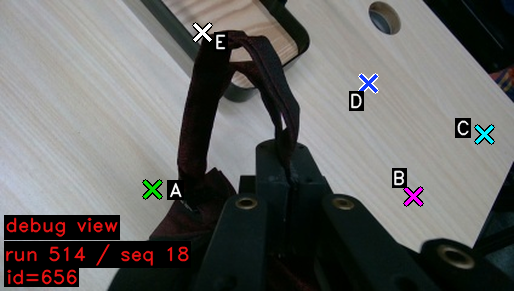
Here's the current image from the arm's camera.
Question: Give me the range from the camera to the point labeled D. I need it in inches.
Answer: 11.8 inches

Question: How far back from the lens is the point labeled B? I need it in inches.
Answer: 11.0 inches

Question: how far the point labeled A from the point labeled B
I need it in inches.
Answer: 10.3 inches

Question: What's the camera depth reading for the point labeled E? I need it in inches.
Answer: 9.6 inches

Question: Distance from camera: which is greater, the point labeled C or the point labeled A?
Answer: The point labeled C

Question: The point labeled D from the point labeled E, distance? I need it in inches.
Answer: 7.4 inches

